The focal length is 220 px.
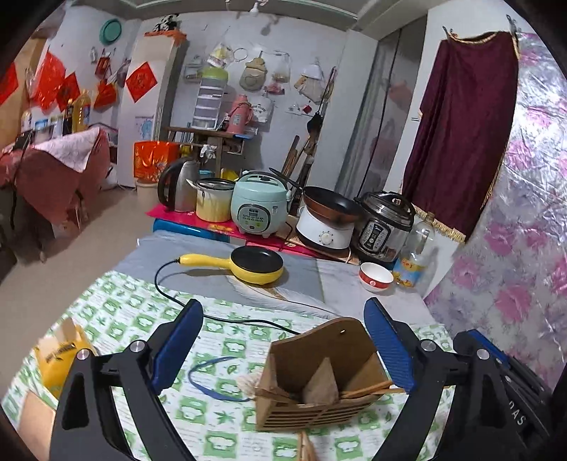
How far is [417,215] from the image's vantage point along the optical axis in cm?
85.8

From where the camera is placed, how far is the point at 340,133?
6.209 feet

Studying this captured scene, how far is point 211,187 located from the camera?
77.1 centimetres

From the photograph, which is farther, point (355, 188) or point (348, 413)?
point (355, 188)

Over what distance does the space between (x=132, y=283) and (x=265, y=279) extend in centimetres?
34.8

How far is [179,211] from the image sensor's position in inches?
33.53

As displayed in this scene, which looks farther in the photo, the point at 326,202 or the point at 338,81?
the point at 338,81

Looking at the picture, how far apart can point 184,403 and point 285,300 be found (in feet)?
1.175

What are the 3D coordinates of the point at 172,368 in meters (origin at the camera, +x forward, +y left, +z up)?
(0.070, 0.046, -0.052)

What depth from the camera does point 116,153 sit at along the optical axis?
5.880 feet

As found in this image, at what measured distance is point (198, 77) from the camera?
164.8cm

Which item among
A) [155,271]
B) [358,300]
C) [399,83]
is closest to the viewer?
[155,271]

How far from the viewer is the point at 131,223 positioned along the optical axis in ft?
4.670

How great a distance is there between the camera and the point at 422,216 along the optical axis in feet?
2.710

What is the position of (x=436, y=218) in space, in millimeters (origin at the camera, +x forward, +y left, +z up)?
(734, -618, 93)

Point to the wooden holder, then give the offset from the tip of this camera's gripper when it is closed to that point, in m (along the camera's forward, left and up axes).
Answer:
[319, 382], offset (0.095, -0.043, -0.138)

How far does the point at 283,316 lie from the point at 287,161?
1.982m

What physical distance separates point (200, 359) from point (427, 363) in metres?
0.358
